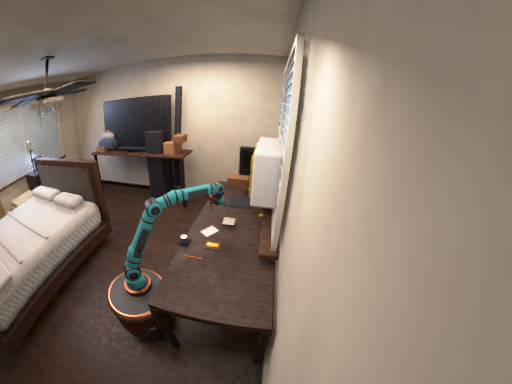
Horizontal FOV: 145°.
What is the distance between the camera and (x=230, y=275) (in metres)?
1.327

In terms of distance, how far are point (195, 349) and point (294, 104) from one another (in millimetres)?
2033

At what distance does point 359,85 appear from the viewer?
1.011 ft

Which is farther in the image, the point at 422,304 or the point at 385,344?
the point at 385,344

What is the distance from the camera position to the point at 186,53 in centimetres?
267.8

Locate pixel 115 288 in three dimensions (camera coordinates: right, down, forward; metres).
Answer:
(-1.228, 0.844, 1.334)

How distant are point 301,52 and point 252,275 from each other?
1435mm

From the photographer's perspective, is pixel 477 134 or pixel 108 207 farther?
pixel 108 207

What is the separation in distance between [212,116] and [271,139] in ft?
5.146

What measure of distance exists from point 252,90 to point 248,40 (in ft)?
3.345

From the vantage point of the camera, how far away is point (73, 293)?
147.1cm

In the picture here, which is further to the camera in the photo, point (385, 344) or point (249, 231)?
point (249, 231)

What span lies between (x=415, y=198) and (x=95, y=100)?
17.187 ft

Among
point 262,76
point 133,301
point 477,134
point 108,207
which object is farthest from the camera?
point 108,207

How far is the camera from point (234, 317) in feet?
3.364

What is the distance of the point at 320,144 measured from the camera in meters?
0.598

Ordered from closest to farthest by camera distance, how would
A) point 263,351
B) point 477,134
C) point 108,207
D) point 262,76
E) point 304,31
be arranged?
point 477,134 → point 304,31 → point 263,351 → point 262,76 → point 108,207

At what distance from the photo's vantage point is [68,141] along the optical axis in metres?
3.346

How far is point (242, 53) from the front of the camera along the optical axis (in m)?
2.770

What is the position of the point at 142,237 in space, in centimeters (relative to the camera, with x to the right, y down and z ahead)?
(-82.3, 33.0, 128.8)

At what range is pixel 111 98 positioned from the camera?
3182mm

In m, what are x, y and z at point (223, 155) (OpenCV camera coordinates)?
(-0.583, -0.655, 3.569)

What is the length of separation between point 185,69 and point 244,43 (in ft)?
4.303
